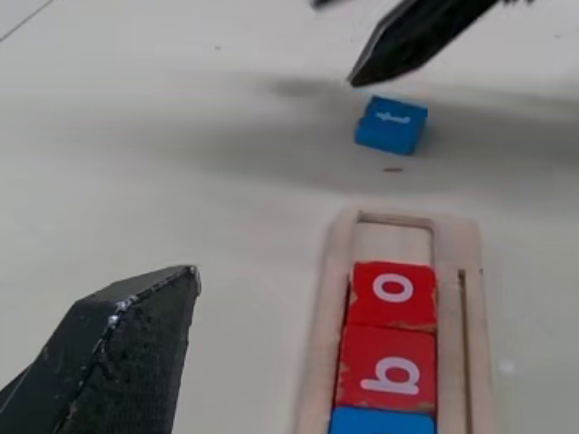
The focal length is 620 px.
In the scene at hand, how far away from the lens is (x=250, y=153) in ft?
0.976

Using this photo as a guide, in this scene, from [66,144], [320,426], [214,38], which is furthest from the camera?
[214,38]

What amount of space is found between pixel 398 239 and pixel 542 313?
0.063 metres

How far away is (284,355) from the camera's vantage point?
0.689ft

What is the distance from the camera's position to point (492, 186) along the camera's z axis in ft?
0.912

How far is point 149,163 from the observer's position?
0.953ft

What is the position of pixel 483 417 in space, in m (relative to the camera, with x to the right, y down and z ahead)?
(0.060, 0.063, 0.185)

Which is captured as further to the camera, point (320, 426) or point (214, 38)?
point (214, 38)

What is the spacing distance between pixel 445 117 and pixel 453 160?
38 mm

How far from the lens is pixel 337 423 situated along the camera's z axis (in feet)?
0.587

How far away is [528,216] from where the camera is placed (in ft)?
0.859

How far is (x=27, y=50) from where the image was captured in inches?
14.59

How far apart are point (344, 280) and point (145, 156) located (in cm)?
11.8

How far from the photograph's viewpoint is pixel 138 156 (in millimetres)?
293

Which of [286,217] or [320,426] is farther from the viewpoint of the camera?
[286,217]

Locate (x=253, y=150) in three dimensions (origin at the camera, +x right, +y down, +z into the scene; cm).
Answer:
(-1.6, -3.1, 29.8)

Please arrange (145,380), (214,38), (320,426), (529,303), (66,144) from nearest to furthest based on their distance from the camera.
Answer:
1. (145,380)
2. (320,426)
3. (529,303)
4. (66,144)
5. (214,38)

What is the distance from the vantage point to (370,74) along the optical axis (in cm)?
29.3

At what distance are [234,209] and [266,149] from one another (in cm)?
4.6

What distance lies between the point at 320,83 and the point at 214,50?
7.1 cm

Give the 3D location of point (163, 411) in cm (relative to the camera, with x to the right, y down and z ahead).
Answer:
(-1.7, 2.7, 8.6)

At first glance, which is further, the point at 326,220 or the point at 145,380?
the point at 326,220
